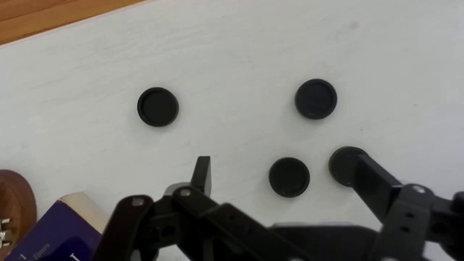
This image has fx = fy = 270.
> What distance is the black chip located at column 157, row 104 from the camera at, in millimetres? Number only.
209
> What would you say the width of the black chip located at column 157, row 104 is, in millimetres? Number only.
32
